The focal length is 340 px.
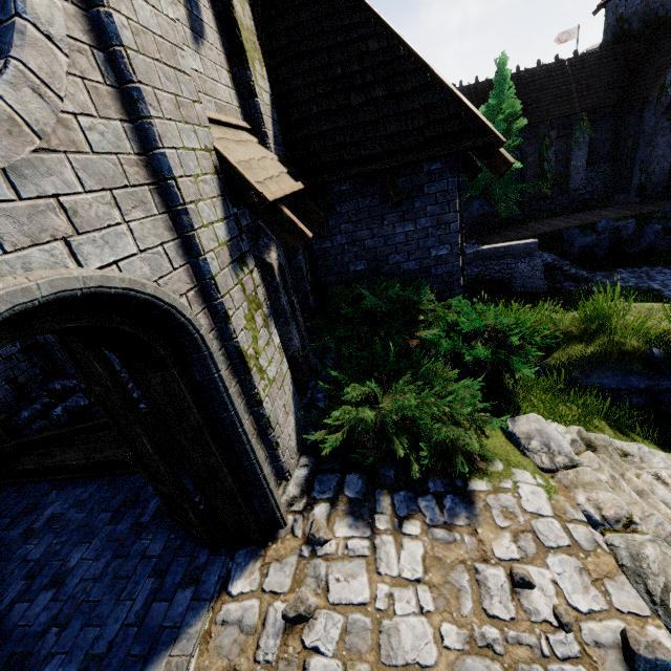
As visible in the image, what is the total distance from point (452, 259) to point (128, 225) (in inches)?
223

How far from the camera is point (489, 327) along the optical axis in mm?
5621

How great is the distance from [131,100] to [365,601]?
13.2ft

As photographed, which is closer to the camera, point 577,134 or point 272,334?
point 272,334

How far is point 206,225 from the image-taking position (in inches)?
107

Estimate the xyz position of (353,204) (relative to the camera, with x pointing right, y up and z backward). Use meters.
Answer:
(0.33, 2.38, -6.12)

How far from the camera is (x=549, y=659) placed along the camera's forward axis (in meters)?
2.33

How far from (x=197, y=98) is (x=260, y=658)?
449 centimetres

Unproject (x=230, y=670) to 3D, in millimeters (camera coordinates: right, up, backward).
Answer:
(-770, -2449, -2453)

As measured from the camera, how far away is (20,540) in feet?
12.9

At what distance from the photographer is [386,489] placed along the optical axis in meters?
3.63

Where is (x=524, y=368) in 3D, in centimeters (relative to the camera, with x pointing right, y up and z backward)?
(267, -47, -473)

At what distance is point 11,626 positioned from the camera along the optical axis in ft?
10.0

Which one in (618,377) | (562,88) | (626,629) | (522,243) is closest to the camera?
(626,629)

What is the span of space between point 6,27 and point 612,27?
111ft

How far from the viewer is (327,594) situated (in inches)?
109

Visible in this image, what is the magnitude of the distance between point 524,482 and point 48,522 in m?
5.53

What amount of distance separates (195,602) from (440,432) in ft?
9.05

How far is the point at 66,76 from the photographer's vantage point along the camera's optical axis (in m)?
1.70

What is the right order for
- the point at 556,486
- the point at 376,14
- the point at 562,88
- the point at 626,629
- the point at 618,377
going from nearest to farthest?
the point at 626,629
the point at 556,486
the point at 376,14
the point at 618,377
the point at 562,88

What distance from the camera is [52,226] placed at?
61.4 inches

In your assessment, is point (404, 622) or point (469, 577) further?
point (469, 577)

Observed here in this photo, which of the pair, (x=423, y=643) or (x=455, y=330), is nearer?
(x=423, y=643)
